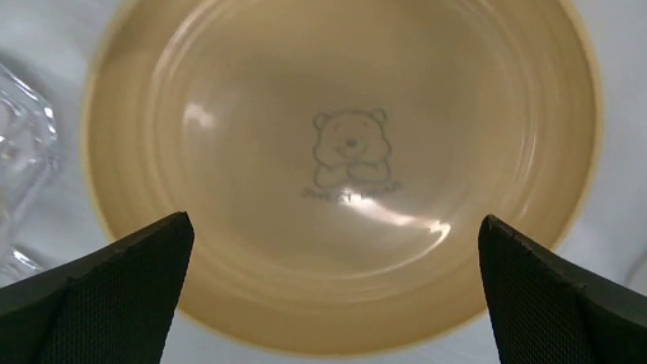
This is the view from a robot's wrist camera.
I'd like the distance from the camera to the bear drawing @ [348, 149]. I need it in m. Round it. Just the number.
0.21
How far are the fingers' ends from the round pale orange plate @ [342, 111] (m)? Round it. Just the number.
0.07
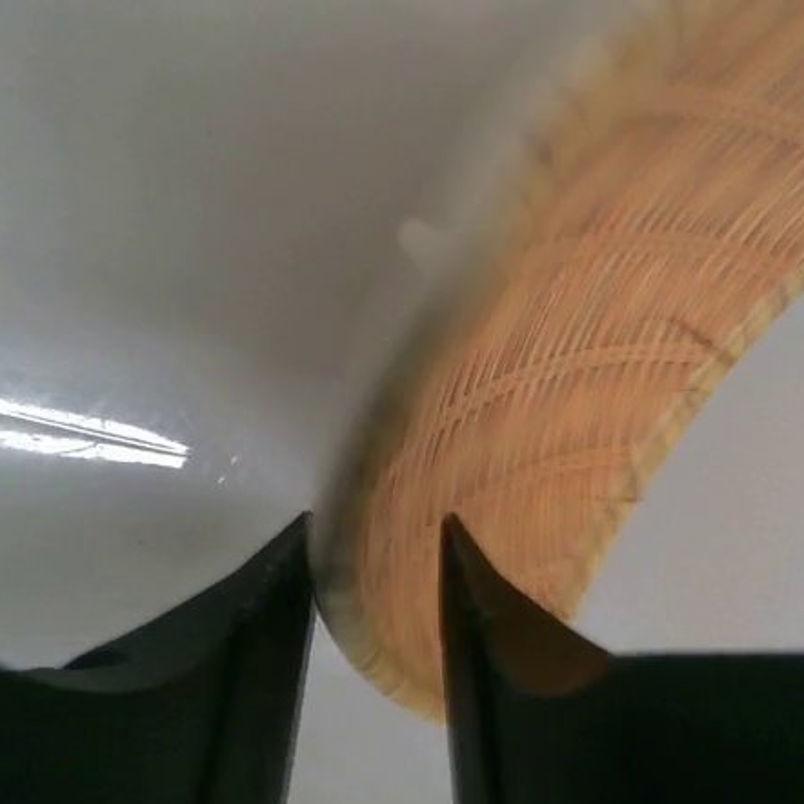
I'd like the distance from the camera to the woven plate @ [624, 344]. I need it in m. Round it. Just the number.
0.22
